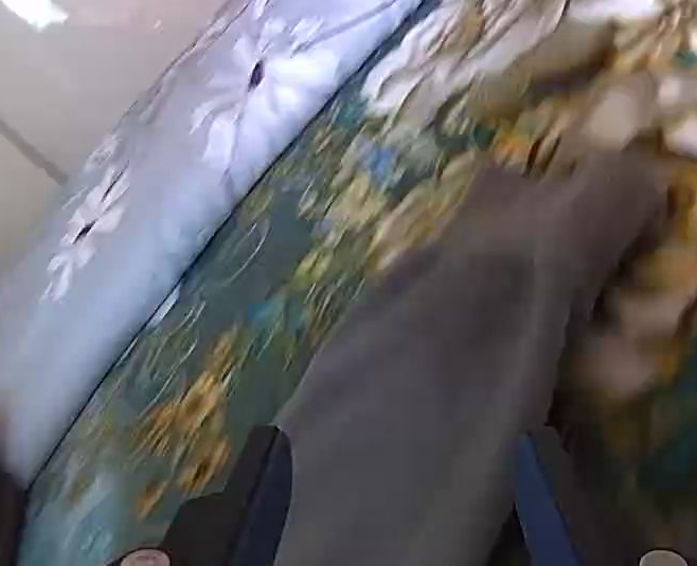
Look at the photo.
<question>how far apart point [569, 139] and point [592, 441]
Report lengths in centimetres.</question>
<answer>15.2 centimetres</answer>
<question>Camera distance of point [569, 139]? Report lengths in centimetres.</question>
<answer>28.0 centimetres</answer>
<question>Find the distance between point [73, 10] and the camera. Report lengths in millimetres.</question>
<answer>1456 millimetres</answer>
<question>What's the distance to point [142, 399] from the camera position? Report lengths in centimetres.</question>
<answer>46.4 centimetres</answer>
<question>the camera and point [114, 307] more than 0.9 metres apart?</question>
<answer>nope</answer>
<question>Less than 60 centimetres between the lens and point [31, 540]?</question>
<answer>yep</answer>
